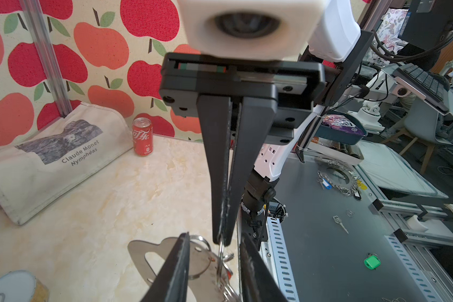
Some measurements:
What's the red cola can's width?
0.063 m.
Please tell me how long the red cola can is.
0.126 m.
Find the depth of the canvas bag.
0.458 m.
